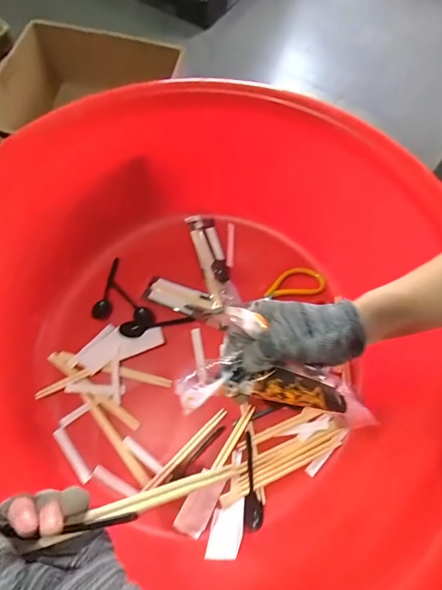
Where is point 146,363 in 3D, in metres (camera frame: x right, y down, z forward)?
(-0.120, 0.109, 0.588)

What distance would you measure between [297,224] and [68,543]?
1.673 feet

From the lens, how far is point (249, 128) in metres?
0.52

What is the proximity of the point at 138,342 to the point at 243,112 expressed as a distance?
1.257 ft

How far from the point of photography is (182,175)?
61.1cm

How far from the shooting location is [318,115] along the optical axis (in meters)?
0.50

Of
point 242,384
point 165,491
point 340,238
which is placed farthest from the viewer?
point 340,238

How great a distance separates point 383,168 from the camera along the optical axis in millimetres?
469

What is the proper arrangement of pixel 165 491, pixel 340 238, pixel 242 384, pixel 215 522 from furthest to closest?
pixel 340 238
pixel 215 522
pixel 242 384
pixel 165 491

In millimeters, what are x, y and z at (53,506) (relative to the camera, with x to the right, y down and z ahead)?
(-119, 150, 260)

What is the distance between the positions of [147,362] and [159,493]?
304mm

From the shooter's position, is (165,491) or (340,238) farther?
(340,238)

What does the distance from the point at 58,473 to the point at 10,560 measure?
1.049 ft

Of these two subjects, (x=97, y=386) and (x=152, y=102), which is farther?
(x=97, y=386)

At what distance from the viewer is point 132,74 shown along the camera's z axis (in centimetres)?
74.5

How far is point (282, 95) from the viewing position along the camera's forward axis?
50.9 cm

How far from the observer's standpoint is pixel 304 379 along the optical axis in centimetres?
32.8

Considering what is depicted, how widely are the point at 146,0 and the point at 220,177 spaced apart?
5.890 feet

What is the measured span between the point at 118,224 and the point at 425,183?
49.2 cm

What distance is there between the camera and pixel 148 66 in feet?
2.37

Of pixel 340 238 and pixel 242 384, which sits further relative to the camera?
pixel 340 238

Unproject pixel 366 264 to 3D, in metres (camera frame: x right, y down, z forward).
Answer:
(0.224, -0.047, 0.563)

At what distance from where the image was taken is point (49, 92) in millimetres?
773
